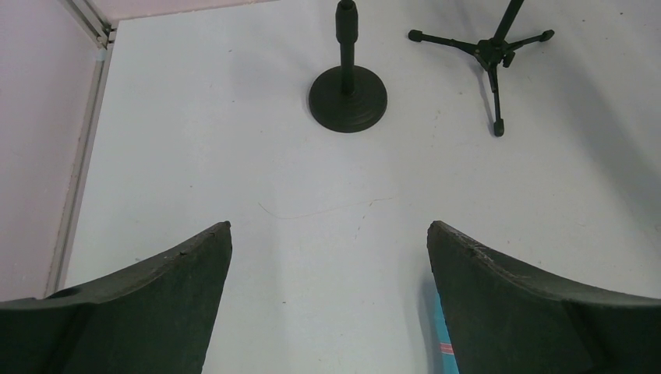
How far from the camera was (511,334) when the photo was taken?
0.262ft

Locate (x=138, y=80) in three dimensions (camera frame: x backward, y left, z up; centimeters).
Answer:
(-50.9, 29.8, 16.3)

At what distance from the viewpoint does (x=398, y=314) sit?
0.355 m

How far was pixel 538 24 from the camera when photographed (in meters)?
0.524

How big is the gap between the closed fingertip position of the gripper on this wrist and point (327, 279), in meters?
0.239

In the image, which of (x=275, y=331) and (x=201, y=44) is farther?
(x=201, y=44)

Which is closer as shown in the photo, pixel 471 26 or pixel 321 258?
pixel 321 258

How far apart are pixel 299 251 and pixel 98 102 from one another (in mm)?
399

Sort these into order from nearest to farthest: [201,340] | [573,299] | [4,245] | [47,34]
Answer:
[573,299]
[201,340]
[4,245]
[47,34]

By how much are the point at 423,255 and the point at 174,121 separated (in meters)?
0.381

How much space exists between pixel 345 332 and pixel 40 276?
1.264 feet

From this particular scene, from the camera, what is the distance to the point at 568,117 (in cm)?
44.9

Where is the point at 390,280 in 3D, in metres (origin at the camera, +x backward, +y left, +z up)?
(-0.370, -0.063, -0.103)

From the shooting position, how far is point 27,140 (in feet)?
1.402

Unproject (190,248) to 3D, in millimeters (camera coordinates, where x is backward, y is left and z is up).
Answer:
(-108, 46, -20)

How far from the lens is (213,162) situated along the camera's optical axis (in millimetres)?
443

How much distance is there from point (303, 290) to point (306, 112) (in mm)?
240

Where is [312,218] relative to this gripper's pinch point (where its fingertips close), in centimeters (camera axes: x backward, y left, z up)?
(-25.5, 2.2, -1.9)

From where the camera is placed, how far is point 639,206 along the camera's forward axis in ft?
1.287

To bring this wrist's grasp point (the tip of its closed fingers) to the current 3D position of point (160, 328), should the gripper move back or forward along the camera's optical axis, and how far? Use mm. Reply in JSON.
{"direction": "back", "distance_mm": 61}

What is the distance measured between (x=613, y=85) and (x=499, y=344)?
0.553m

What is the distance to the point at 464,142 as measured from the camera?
1.442ft

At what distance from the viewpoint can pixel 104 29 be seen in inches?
23.04

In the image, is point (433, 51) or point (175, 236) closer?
point (175, 236)

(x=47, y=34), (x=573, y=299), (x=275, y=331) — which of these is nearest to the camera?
(x=573, y=299)

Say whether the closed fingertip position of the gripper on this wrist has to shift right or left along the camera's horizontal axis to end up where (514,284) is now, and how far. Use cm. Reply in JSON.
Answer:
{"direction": "right", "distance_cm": 4.5}

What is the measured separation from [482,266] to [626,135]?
0.489 m
